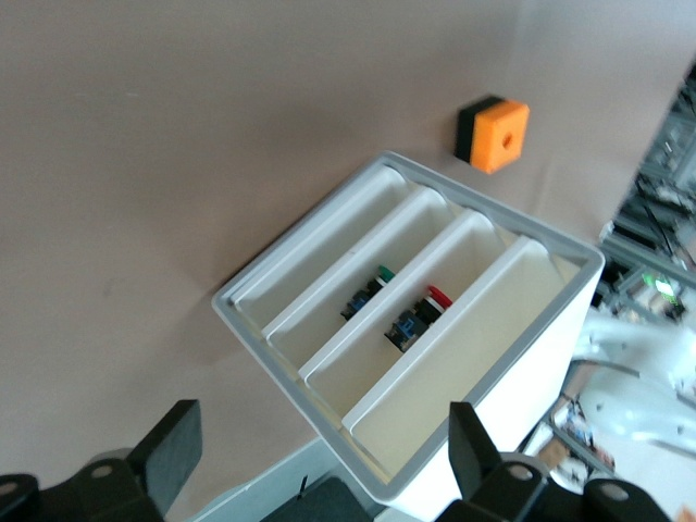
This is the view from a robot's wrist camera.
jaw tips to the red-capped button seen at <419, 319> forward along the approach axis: 29 centimeters
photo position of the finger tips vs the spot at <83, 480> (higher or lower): higher
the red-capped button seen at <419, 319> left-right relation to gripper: right
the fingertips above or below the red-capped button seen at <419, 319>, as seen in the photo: below
